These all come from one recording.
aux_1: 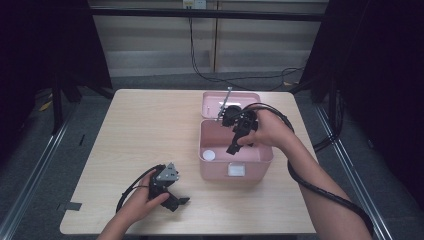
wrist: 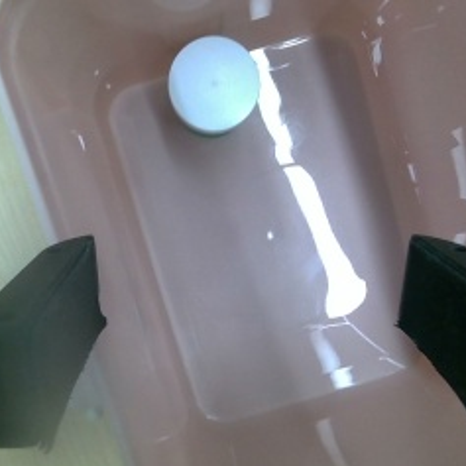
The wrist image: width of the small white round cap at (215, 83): 4.1cm.
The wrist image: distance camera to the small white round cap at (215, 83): 18.6cm.
